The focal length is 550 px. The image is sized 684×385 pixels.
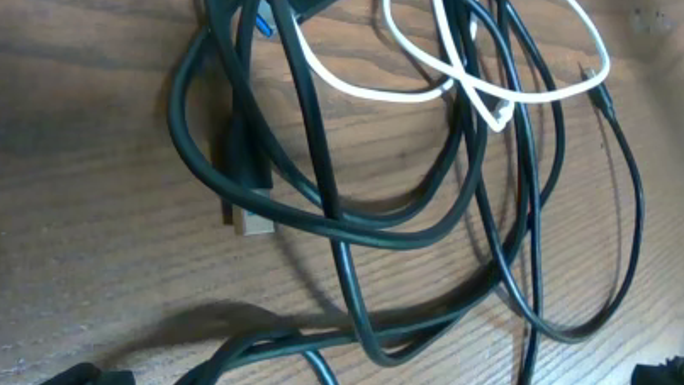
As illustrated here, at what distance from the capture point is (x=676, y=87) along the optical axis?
42.6 cm

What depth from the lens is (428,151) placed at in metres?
0.22

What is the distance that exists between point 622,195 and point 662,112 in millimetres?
111

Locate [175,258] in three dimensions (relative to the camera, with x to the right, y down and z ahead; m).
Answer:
(-0.044, 0.018, 0.150)

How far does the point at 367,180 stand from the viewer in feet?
0.65

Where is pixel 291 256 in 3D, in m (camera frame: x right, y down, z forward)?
(-0.015, 0.020, 0.173)

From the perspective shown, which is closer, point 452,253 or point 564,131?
point 452,253

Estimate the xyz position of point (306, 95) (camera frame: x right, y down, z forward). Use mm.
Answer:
(-9, -27, 154)

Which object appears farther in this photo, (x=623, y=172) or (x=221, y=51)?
(x=623, y=172)

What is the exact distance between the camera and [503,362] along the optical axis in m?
0.24

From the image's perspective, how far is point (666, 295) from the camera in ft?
1.20

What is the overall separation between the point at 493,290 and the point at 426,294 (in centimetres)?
4.3

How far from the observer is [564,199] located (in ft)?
0.94

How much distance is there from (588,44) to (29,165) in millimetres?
309

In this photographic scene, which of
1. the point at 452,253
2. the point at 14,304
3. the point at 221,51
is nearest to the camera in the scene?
the point at 14,304

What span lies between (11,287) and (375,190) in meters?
0.12

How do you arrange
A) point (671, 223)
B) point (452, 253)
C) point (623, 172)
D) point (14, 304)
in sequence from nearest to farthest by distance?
point (14, 304) < point (452, 253) < point (623, 172) < point (671, 223)

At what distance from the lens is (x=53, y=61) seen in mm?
136

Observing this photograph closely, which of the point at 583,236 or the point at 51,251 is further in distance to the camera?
the point at 583,236

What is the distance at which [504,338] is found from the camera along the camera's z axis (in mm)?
239

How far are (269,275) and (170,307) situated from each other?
0.101 feet

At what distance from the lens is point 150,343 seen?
143 mm
